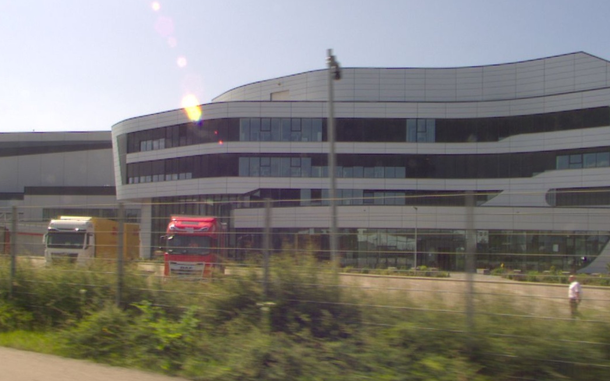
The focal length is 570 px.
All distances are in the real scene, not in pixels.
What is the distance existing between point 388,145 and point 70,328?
6193cm

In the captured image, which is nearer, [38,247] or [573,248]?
[573,248]

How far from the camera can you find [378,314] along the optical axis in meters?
6.88

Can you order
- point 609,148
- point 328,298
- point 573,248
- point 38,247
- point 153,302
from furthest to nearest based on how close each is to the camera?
point 609,148
point 38,247
point 153,302
point 328,298
point 573,248

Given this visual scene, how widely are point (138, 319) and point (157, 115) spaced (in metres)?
69.1

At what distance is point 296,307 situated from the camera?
23.4 feet

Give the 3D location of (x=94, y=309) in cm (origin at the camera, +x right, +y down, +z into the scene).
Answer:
(-325, 176, 848)

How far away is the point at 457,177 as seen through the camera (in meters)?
68.0

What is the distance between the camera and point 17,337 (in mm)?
7980

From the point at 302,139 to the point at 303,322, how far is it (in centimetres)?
6147

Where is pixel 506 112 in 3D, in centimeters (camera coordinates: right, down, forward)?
(2254, -836, 6739)

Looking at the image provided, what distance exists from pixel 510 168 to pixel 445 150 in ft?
23.8

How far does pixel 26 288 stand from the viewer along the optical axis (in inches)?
367

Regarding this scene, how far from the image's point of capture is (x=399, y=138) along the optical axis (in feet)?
224

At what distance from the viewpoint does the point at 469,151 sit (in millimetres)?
67916

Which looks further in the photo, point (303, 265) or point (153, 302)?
point (153, 302)

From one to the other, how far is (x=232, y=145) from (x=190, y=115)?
24.4 ft

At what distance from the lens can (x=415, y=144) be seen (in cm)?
6816

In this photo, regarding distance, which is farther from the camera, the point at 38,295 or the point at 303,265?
the point at 38,295

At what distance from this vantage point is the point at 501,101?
6764 centimetres

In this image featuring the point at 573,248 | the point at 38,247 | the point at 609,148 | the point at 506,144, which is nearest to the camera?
the point at 573,248

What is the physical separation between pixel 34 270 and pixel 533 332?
7.86 meters

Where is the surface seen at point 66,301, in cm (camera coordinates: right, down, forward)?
(-384, 172, 886)
